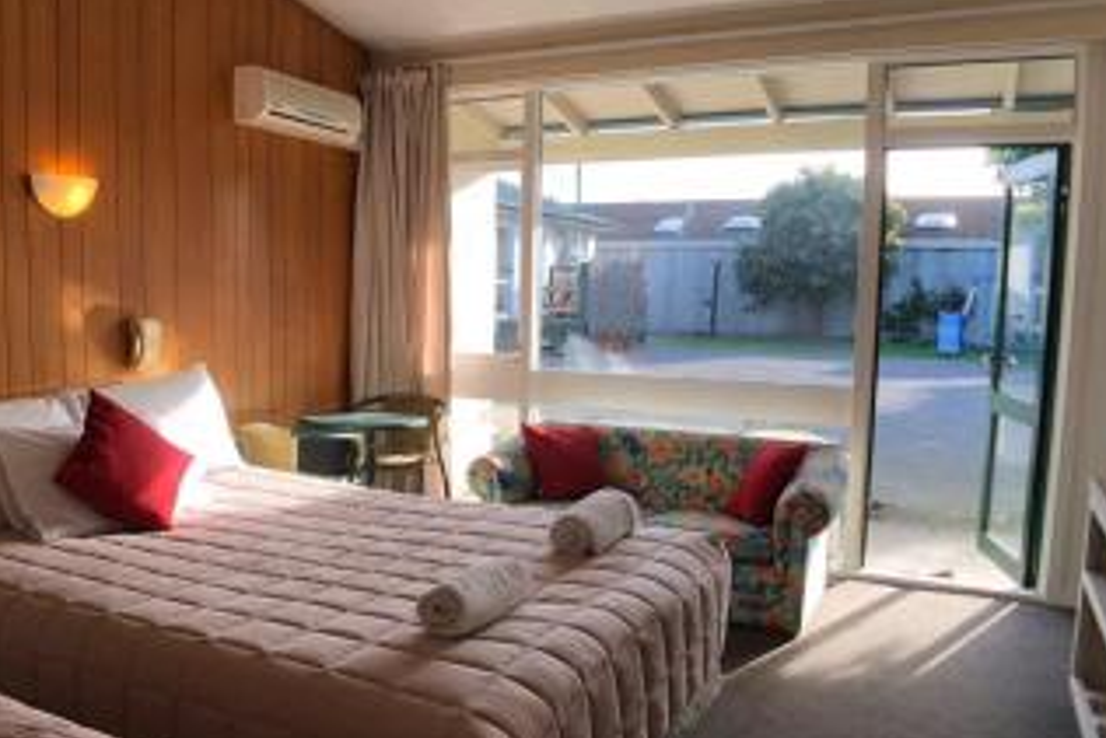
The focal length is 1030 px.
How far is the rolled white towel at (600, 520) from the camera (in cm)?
284.4
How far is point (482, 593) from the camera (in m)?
2.238
